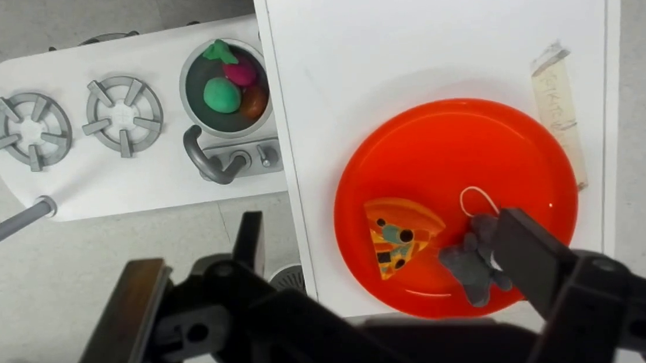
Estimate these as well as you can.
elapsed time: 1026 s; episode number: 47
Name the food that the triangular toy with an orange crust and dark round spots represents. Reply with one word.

Pizza

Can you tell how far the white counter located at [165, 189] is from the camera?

77.8cm.

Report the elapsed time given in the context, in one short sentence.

The elapsed time is 1026 s.

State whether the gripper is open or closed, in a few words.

The gripper is open.

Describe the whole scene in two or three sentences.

A black gripper is held over a toy kitchen with grey burners and a small round sink holding a few colourful toy foods. Beside it, on a white surface, a round orange-red plate holds a toy pizza slice and a grey plush toy with a white loop. A strip of tape is stuck to the white surface near the plate.

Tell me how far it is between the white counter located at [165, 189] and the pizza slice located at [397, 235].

55.9cm.

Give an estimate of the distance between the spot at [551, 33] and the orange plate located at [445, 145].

11.1cm.

